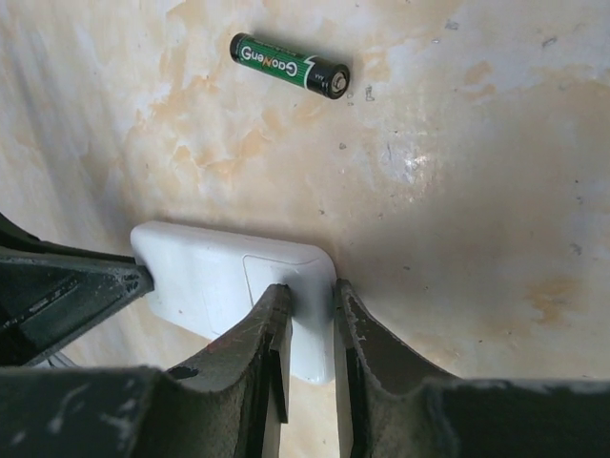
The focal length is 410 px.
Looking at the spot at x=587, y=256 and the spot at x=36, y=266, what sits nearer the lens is the spot at x=587, y=256.
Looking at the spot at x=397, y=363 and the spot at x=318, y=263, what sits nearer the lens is the spot at x=397, y=363.
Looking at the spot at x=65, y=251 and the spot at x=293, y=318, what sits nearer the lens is the spot at x=293, y=318.
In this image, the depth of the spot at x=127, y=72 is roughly 20 cm.
